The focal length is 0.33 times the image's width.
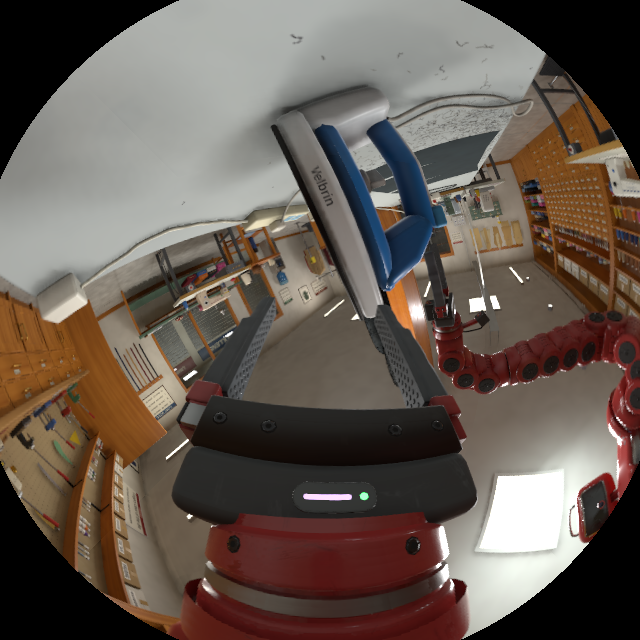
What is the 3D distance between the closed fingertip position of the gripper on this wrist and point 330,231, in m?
0.072

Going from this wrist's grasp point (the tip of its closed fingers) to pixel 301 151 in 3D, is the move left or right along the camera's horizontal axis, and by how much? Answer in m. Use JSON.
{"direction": "left", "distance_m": 0.021}

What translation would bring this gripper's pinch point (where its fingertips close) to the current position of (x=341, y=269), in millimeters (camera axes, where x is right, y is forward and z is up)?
(15, 27, 40)

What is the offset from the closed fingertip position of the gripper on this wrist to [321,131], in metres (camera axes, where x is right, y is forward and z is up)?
(-0.004, -0.025, 0.170)

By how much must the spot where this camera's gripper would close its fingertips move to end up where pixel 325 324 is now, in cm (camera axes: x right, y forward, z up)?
(13.8, 530.8, -12.5)

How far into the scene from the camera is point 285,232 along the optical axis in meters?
5.689

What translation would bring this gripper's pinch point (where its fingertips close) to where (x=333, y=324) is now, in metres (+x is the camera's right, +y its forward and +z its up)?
(0.331, 5.070, -0.120)

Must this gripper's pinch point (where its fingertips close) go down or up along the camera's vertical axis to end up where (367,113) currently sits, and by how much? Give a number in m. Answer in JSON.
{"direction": "up", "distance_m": 0.193}

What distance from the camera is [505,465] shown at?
862mm

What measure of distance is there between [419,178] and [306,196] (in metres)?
0.126

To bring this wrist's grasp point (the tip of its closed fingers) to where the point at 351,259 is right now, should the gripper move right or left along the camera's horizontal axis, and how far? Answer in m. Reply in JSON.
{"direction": "right", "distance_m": 0.024}

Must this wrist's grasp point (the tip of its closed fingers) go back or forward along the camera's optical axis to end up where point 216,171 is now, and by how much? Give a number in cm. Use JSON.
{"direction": "forward", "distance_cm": 3.0}

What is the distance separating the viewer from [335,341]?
4.273m

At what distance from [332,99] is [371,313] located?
0.243 metres

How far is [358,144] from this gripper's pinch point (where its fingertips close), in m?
0.217

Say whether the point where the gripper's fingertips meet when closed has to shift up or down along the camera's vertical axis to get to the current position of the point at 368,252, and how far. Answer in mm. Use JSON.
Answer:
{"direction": "up", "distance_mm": 59}

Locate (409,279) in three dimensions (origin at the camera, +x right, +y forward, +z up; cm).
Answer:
(75.2, 164.1, 34.0)

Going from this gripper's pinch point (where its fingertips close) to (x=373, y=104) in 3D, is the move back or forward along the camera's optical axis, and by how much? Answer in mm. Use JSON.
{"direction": "back", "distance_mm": 47}

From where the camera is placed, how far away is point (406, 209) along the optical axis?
7.68 inches
